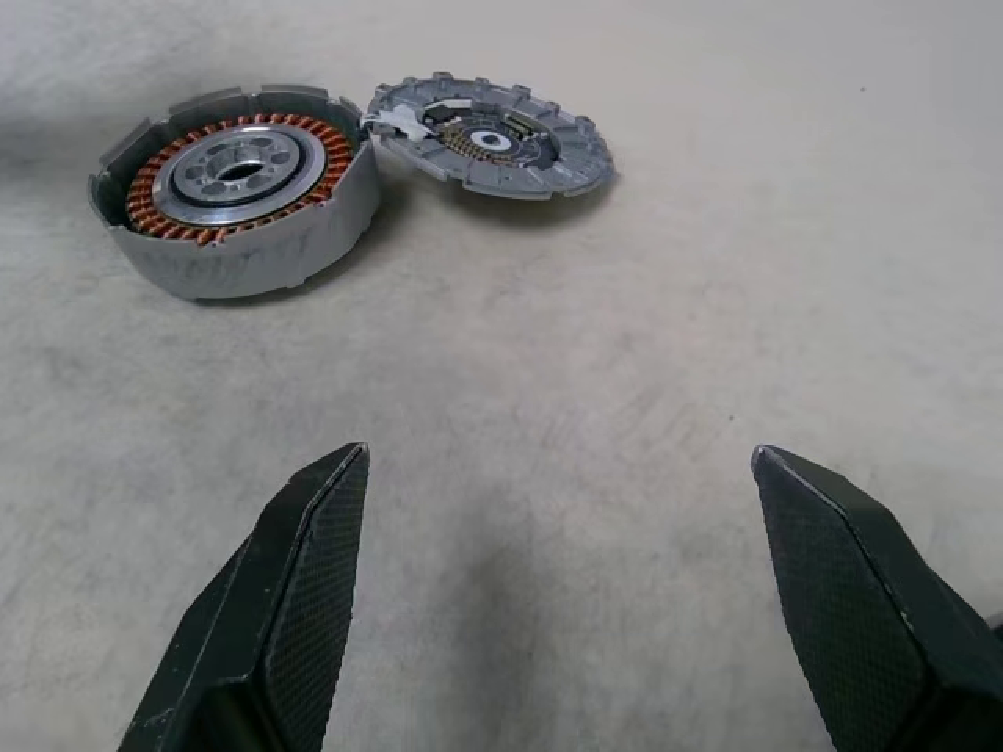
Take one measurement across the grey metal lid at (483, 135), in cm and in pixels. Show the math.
Real size ≈ 8.8 cm
Opposite edges: (366, 113), (611, 160)
Apparent size = √((611 - 366)² + (160 - 113)²) = 249 px
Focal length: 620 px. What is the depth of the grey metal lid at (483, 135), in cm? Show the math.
Distance = focal length · real size / apparent size = 620 · 8.8 / 249 = 21.9 cm
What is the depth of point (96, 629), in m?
0.127
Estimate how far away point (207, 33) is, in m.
0.320
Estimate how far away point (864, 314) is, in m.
0.180
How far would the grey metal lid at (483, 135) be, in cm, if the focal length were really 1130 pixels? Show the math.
Distance = focal length · real size / apparent size = 1130 · 8.8 / 249 = 39.9 cm
